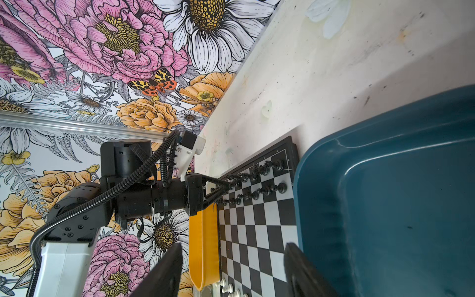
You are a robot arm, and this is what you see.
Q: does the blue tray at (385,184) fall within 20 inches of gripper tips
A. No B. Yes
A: B
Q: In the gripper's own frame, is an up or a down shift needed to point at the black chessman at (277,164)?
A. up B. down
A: B
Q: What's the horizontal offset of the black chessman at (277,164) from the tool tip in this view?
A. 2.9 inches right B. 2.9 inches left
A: A
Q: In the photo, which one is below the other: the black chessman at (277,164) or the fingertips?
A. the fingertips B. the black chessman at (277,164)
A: A
